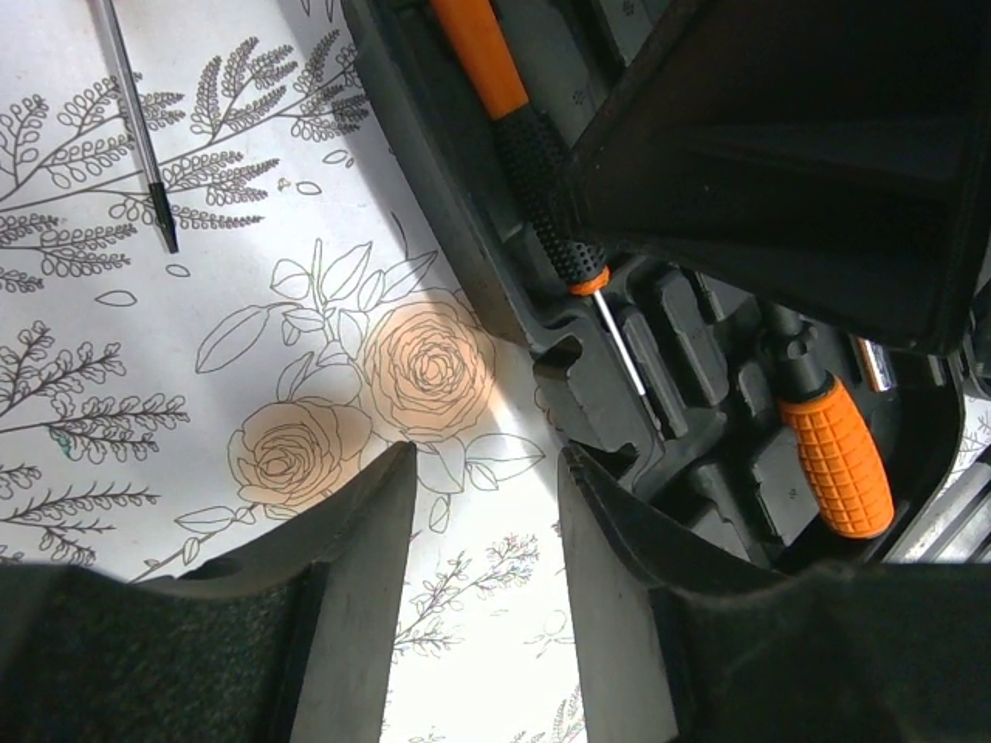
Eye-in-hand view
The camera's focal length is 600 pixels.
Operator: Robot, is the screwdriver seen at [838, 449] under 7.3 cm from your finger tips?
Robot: No
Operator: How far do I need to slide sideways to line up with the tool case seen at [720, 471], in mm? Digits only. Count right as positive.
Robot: 75
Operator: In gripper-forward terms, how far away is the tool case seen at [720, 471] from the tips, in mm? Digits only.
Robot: 20
